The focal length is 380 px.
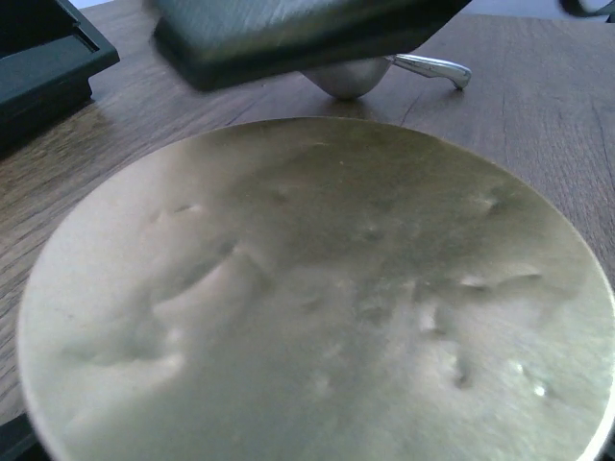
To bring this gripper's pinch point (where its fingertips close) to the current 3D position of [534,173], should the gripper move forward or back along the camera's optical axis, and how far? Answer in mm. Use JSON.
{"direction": "forward", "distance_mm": 76}

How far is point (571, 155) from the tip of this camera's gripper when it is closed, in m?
0.17

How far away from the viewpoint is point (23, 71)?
0.678 feet

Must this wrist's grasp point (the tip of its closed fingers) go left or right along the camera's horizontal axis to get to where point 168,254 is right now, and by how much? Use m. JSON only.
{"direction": "left", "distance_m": 0.025}

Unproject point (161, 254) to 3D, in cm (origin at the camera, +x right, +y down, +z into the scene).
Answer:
(-2.5, 0.4, 6.3)

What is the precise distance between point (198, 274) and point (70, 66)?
0.798ft

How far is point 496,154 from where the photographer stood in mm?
183

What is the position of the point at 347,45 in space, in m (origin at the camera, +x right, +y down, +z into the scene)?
(0.008, -0.044, 0.088)

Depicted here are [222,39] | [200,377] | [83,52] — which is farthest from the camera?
[83,52]

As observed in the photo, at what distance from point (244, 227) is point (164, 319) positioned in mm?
21

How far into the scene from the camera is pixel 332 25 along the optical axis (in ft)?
0.27

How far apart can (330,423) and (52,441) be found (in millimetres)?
33

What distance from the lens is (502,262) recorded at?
6.2 centimetres

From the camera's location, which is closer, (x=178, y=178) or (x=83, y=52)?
(x=178, y=178)

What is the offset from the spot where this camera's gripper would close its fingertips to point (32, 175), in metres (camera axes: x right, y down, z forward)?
(-0.126, -0.061, 0.072)

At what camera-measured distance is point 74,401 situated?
0.05 metres

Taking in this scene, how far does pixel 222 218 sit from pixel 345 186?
24 mm

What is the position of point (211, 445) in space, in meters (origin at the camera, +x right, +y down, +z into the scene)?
(-0.012, 0.025, 0.045)

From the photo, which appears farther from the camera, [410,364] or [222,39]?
[222,39]

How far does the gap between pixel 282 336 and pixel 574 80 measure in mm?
297

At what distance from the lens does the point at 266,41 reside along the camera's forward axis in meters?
0.08

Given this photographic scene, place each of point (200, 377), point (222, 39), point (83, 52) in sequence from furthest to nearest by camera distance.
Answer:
point (83, 52) > point (222, 39) > point (200, 377)

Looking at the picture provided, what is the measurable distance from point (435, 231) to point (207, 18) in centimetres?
6.1

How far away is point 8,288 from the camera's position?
0.12 m

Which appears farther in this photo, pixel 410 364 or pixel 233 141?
pixel 233 141

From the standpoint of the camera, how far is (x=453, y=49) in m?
0.30

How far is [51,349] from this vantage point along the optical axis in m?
0.05
